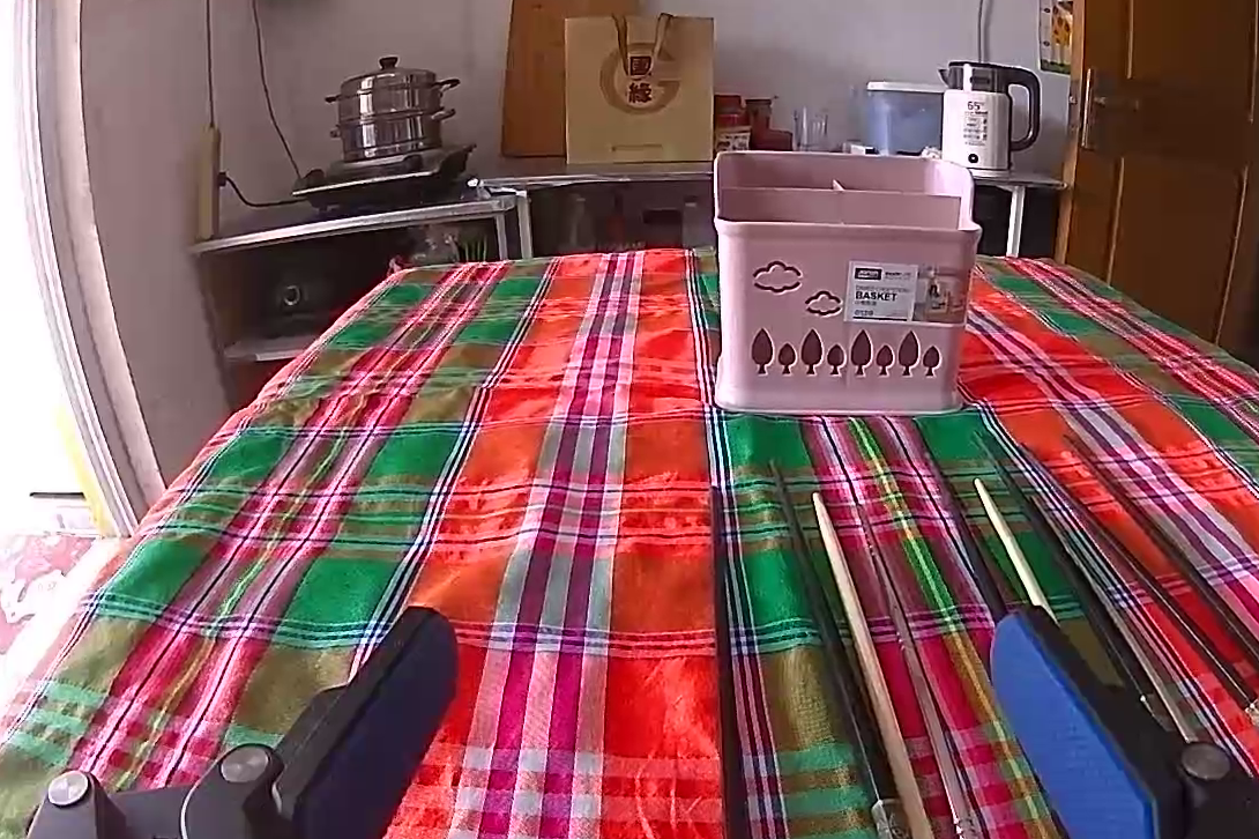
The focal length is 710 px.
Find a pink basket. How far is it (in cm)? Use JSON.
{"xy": [839, 311], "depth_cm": 38.3}
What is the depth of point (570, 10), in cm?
145.8
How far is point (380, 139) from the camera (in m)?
1.268
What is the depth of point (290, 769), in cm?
6.3
